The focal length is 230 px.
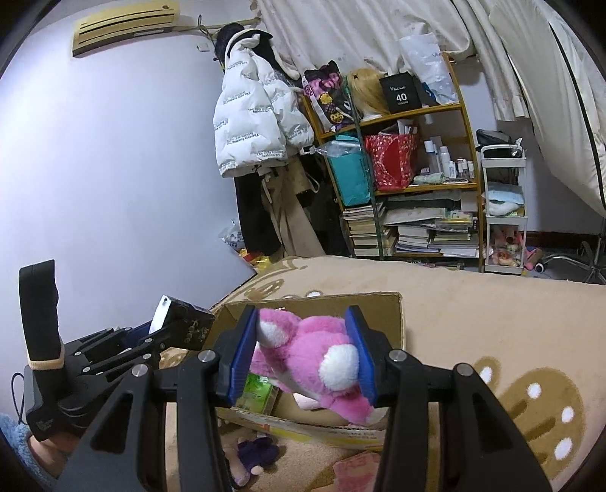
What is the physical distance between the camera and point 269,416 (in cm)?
15.3

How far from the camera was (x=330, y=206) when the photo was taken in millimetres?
1250

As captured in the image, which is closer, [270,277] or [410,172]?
[270,277]

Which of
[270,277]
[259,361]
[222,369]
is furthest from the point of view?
[270,277]

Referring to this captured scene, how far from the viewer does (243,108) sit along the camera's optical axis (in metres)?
0.822

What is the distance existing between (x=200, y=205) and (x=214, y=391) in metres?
1.314

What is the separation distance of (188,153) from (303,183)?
0.689 meters

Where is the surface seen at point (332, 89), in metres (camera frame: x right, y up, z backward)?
(0.139, 0.724, -0.862)

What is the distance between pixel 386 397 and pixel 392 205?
111.3cm

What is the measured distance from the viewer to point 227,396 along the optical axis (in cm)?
6.0

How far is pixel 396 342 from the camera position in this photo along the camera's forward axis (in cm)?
25.9

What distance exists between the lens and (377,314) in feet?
0.818

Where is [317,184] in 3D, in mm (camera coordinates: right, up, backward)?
(84, 366, -1239)

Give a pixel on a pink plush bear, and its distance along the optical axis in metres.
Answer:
(307,352), 0.101 metres

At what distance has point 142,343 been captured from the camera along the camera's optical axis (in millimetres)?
142

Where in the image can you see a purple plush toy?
[256, 452]

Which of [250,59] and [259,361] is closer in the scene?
[259,361]

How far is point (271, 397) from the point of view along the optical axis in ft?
0.841

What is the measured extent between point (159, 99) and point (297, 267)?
1277 millimetres
